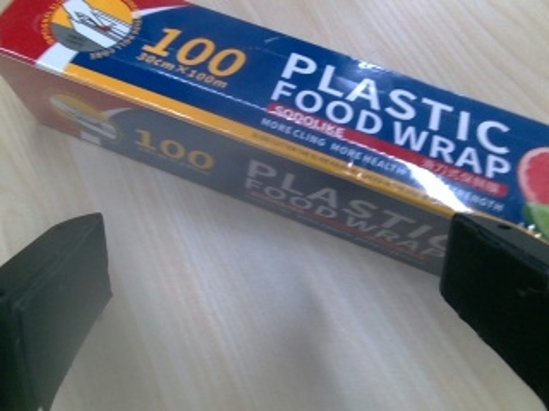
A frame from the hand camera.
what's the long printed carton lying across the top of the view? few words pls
box of plastic food wrap
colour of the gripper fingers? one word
black
I want to know how far the pale wooden table at pixel x=237, y=341 is from the camera.
roughly 15.3 cm
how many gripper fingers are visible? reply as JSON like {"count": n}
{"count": 2}
